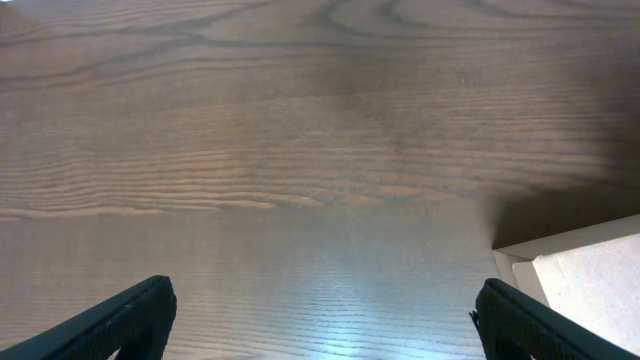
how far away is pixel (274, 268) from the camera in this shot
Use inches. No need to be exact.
16
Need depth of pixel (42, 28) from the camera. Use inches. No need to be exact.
20
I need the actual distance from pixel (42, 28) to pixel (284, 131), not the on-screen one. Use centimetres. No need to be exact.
44
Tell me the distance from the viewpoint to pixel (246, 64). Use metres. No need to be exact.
0.45
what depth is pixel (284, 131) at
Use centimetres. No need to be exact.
43
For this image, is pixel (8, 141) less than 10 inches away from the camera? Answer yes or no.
no
